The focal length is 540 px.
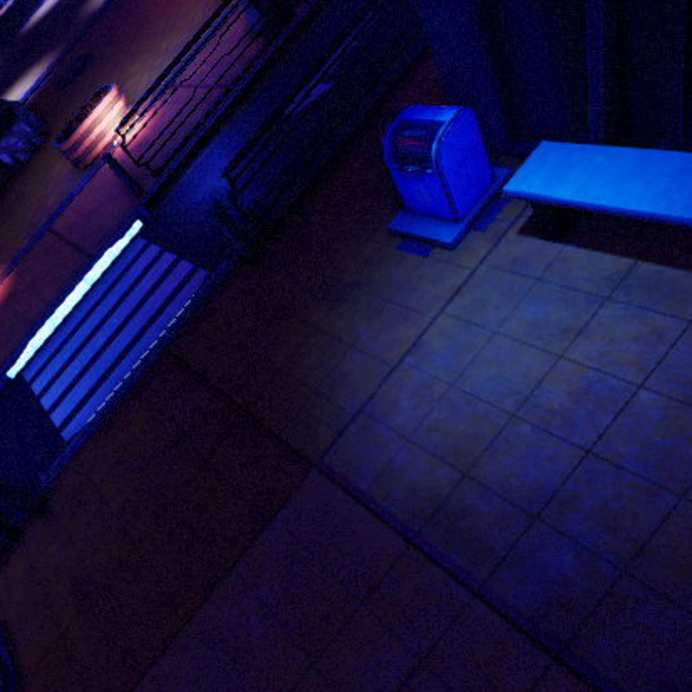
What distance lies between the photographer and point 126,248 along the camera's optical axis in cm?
1128

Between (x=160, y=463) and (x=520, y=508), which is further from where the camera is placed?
(x=160, y=463)

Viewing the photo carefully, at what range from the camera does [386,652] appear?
430 centimetres

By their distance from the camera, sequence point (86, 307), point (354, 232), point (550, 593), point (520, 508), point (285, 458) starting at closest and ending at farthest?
point (550, 593), point (520, 508), point (285, 458), point (354, 232), point (86, 307)

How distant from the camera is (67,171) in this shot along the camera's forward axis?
1537cm

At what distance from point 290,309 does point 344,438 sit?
7.65 feet

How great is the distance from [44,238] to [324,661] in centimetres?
1305

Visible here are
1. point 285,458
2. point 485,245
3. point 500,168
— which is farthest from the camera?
point 500,168

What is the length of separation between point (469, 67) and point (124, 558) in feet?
22.7

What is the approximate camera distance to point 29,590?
6481 millimetres

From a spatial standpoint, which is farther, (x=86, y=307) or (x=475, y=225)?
(x=86, y=307)

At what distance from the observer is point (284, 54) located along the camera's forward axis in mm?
12784

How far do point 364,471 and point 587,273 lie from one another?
2885mm

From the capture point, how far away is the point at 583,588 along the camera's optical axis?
4066mm

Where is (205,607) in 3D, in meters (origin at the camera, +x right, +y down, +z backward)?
(-1.49, 2.79, -5.24)

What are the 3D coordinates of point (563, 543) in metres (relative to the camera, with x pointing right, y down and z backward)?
(1.68, 1.58, -4.31)

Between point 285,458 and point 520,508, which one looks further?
point 285,458

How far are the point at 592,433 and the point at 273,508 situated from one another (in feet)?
10.2

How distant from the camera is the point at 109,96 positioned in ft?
47.3

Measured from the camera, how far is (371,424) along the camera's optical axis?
5735 millimetres

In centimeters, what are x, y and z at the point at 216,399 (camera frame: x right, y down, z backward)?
(-176, 74, -703)

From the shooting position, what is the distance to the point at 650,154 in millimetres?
5260

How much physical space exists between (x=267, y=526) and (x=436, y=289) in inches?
130
